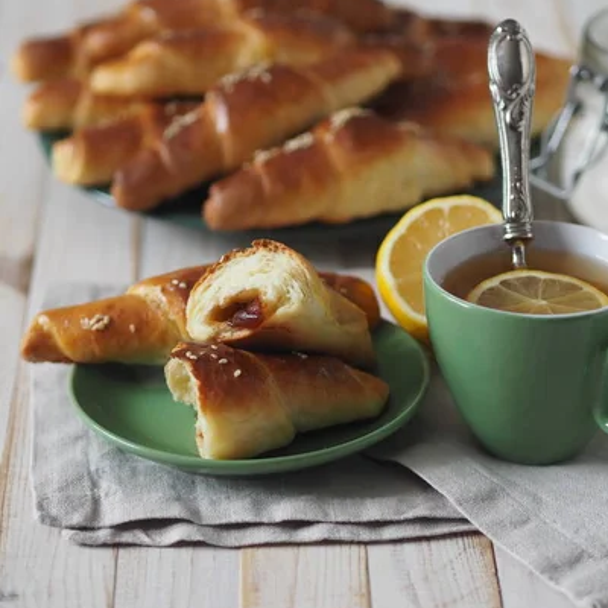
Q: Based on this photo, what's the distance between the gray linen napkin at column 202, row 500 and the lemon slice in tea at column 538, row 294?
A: 147 mm
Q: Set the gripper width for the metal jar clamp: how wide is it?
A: 28 mm
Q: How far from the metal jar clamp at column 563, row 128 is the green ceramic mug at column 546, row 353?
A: 227 mm
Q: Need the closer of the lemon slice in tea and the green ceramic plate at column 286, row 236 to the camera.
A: The lemon slice in tea
